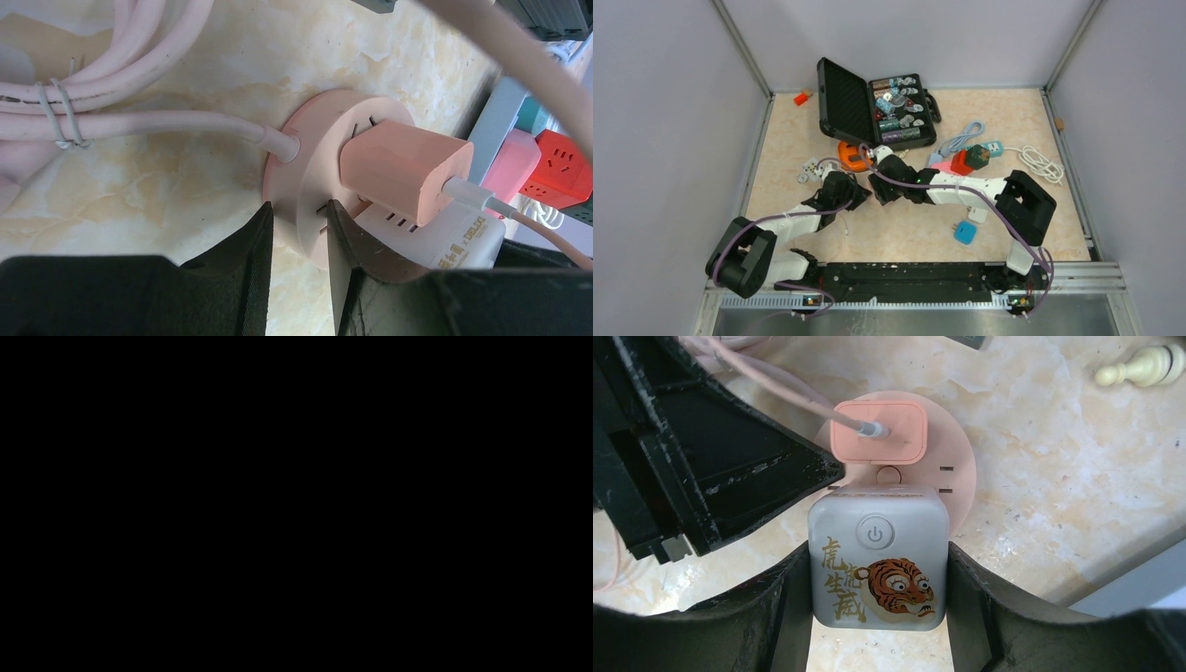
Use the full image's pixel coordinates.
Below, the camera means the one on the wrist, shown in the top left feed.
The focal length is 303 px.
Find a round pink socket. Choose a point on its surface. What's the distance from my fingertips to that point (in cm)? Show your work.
Where the fingertips would meet: pixel (301, 207), depth ≈ 14.9 cm
Round pink socket: pixel (315, 147), depth ≈ 13.5 cm
Forward = object depth - fingertip depth = 13.5 - 14.9 = -1.4 cm
Right of the fingertips ≈ 0.6 cm
Down from the fingertips ≈ -2.9 cm
Distance = √(forward² + right² + down²) = √((-1.4)² + 0.6² + (-2.9)²) = 3.3 cm
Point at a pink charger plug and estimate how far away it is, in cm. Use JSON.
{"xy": [402, 168], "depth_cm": 12.1}
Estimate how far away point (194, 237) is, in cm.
13.9
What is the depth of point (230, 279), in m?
0.052
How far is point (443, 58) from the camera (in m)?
0.234
